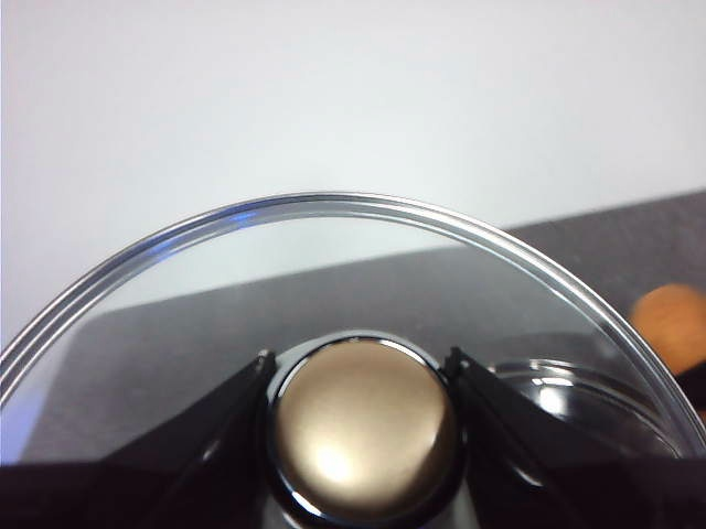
Which object has the greater depth, the point at (527, 240) or the point at (199, 84)?
Answer: The point at (527, 240).
i need the depth for the point at (618, 104)
Answer in cm.
Answer: ~82.7 centimetres.
How far does the camera sit from the point at (676, 122)? Answer in cm.
Answer: ~87.0 centimetres.
The point at (685, 282) or the point at (502, 386), farther from camera?
Answer: The point at (685, 282).
Say the depth of the point at (141, 487). Answer in cm.
Answer: ~6.4 centimetres.
need distance the point at (199, 84) to the point at (685, 282)
Answer in cm.
Answer: ~77.0 centimetres.
Give an estimate of the distance between the point at (618, 104) and the point at (676, 122). Answer in cm.
Answer: ~13.2 centimetres.
